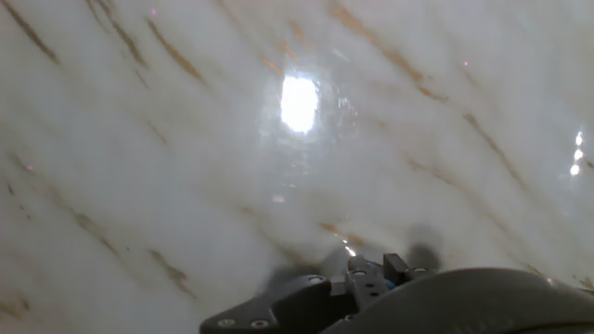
Relative to the camera, the spot at x=339, y=96 sits at a depth of 363 mm.
The depth of the spot at x=341, y=172 is 362 mm.
The range from the camera to the spot at x=485, y=199 is 364 mm.
The vector from the spot at x=415, y=161 to the spot at x=485, y=199 has a length of 69 mm.
The scene depth at the spot at x=415, y=161 is 363 mm.
The z-distance from the camera to the spot at x=124, y=98 is 360 mm.
